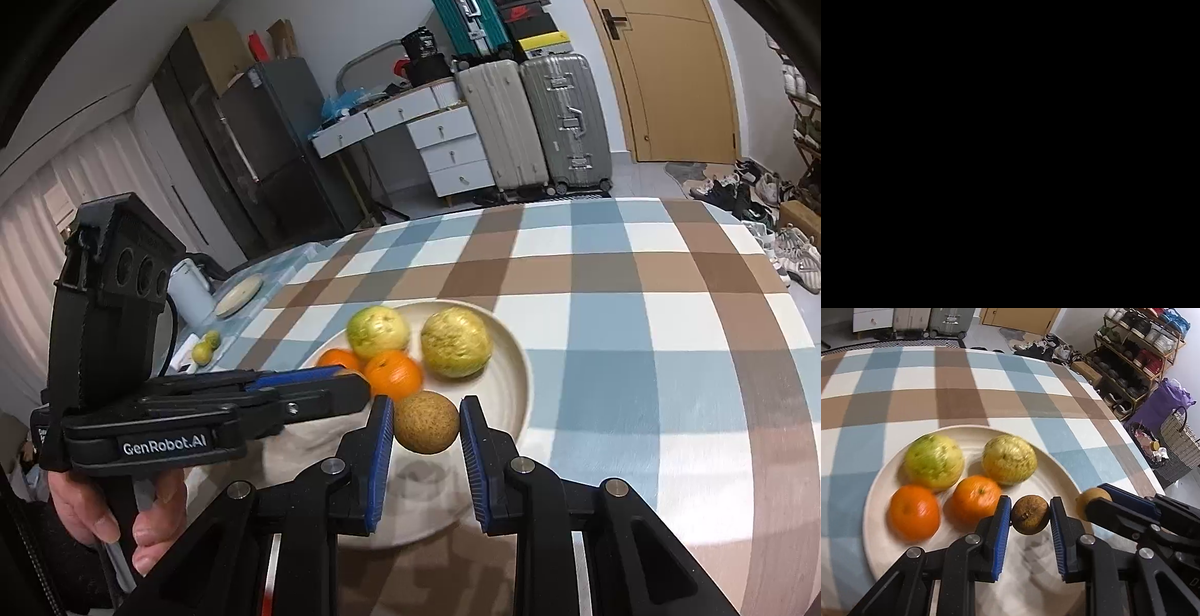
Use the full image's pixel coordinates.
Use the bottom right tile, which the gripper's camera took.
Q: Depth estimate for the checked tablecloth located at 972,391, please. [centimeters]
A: Maybe 27 cm.
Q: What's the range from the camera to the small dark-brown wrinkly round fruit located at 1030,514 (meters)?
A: Around 0.12 m.
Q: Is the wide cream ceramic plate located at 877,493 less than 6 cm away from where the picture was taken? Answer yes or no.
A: no
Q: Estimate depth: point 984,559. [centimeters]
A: 8 cm or so.
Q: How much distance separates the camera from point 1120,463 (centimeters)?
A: Depth: 29 cm.
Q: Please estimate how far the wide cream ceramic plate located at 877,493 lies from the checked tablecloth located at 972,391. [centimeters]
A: Roughly 20 cm in a straight line.
